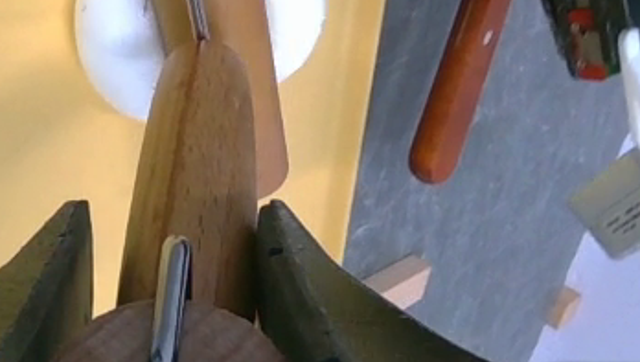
What's the camera depth reading for the spot at pixel x=52, y=162?
Roughly 0.242 m.
What's the camera depth reading for the spot at pixel x=120, y=105?
Roughly 0.233 m.
What's the camera depth reading for the spot at pixel x=605, y=41?
Roughly 0.215 m.
